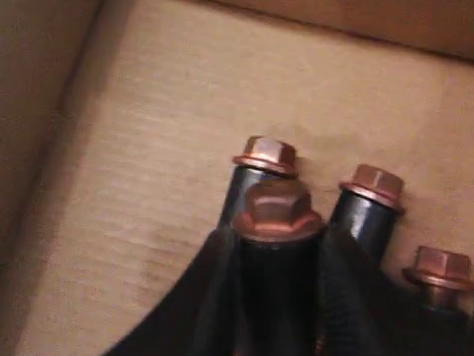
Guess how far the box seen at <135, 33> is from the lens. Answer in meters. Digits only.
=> 0.166
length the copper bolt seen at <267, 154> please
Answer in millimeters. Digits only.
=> 16
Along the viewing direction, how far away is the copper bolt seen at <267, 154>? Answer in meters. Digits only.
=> 0.143
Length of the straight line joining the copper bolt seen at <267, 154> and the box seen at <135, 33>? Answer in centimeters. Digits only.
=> 6.3
